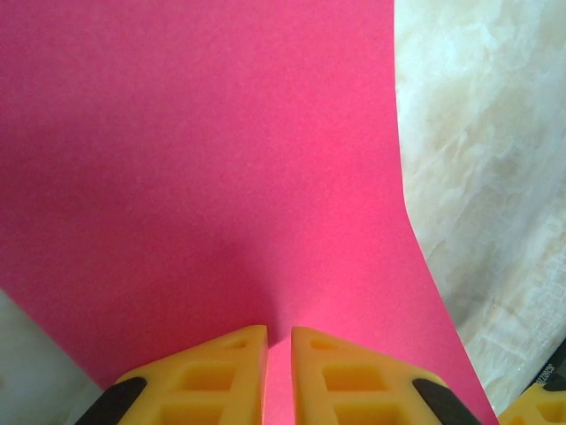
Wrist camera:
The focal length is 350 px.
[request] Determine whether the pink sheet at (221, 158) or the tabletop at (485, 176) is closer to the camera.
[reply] The pink sheet.
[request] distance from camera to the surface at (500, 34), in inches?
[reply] 4.7 in.
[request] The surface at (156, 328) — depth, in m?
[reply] 0.072 m.
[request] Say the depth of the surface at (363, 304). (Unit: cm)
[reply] 11.4 cm.
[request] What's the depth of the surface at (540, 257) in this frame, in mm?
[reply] 227 mm.
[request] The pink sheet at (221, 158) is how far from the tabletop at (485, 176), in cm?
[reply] 12.3 cm.
